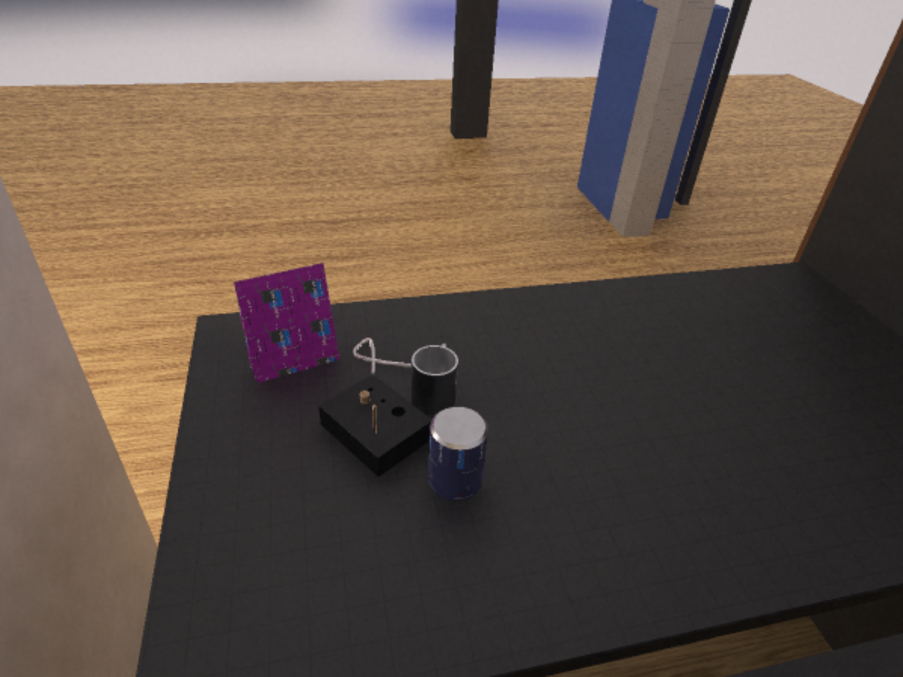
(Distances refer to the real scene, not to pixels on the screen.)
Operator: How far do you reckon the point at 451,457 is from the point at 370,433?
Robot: 5.7 in.
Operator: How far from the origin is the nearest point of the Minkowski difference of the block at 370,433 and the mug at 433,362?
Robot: 1.0 in.
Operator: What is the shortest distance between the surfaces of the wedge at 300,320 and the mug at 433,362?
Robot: 5.9 in.
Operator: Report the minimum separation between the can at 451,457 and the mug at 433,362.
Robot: 3.6 in.
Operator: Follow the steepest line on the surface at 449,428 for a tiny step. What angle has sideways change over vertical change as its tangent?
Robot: 90°.
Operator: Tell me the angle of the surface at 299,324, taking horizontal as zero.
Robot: 74°.
